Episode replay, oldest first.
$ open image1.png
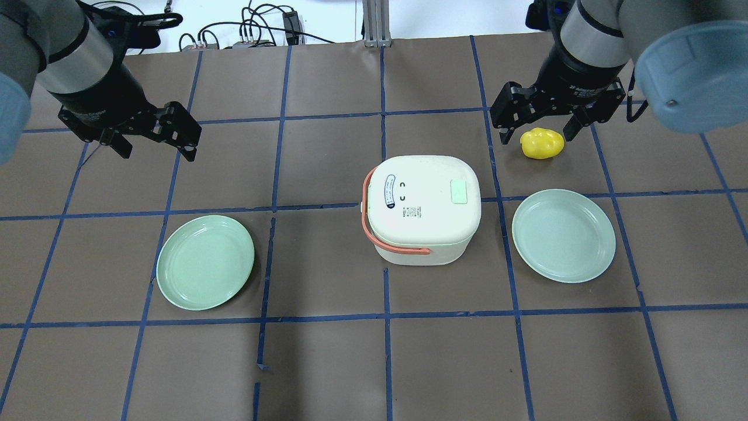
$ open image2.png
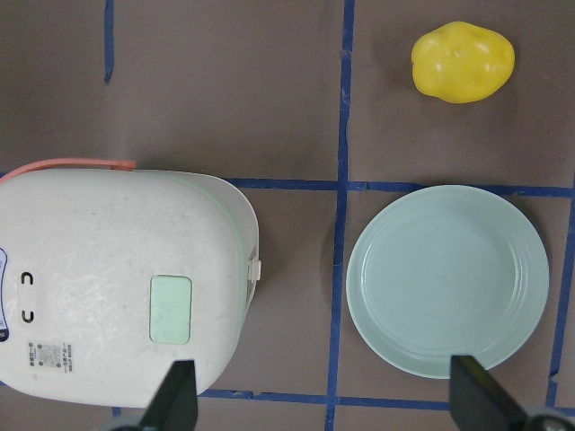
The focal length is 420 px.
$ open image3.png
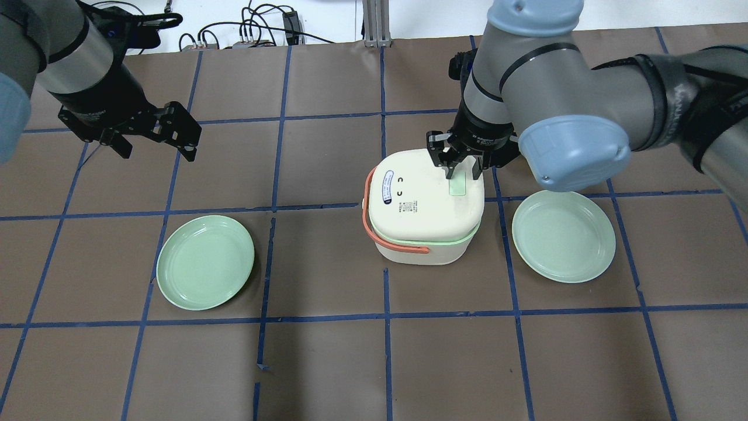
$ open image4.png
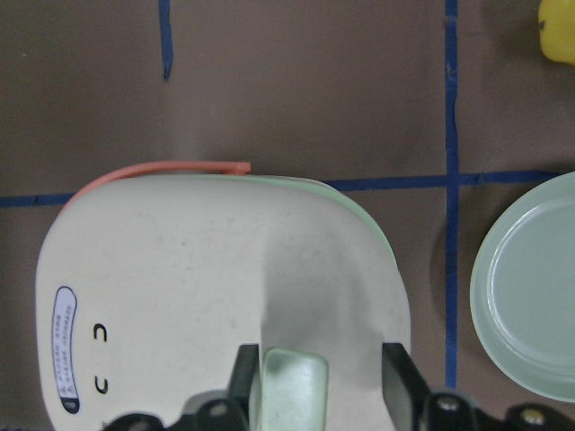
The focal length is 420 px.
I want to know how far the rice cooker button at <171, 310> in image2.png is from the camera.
26.7 cm

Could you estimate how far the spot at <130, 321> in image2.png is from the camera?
26.9 cm

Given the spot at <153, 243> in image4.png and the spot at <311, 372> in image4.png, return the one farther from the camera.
the spot at <153, 243> in image4.png

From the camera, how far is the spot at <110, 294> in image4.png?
19.9 cm

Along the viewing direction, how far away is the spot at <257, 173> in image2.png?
43.8 cm

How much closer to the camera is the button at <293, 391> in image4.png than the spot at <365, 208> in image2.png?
27.5 cm

